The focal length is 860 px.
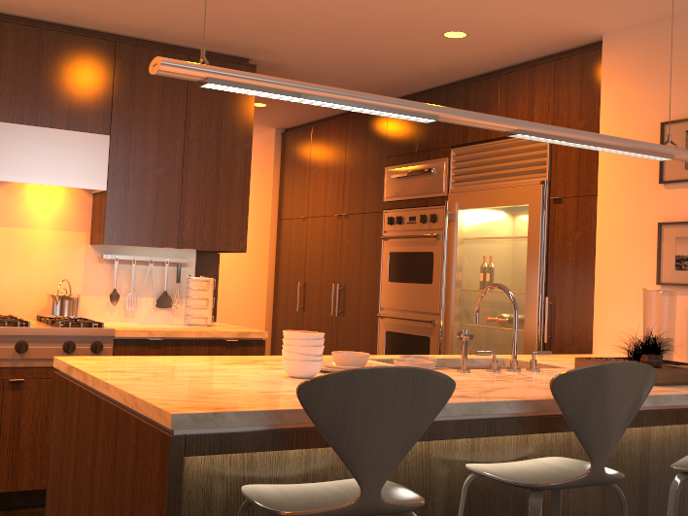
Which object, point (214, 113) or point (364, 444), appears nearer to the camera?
point (364, 444)

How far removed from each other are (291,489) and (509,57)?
3.45 m

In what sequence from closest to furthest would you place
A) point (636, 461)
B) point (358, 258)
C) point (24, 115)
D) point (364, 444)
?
point (364, 444) → point (636, 461) → point (24, 115) → point (358, 258)

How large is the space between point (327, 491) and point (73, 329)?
250 cm

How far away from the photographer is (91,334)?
449 centimetres

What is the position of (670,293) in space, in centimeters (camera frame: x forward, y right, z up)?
(386, 146, -16)

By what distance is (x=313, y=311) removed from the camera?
720cm

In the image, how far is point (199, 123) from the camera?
5174 mm

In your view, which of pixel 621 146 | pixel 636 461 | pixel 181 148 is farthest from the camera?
pixel 181 148

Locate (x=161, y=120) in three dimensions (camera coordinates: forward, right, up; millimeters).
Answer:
(5054, -1074, 808)

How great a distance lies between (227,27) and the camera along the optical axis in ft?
15.4

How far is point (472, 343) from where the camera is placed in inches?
212

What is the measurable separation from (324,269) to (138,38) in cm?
270

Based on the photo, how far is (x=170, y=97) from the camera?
5.08m

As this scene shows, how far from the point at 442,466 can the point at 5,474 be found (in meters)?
2.56

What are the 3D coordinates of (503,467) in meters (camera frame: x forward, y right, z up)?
(2.76, 0.51, -0.67)

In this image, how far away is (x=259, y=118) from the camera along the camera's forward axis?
742 centimetres

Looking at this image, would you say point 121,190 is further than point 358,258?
No

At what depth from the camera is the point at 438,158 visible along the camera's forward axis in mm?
5779

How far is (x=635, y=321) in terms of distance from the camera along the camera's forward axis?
426 centimetres

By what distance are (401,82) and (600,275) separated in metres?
2.08

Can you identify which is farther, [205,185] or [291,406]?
[205,185]

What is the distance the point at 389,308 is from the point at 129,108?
2363mm
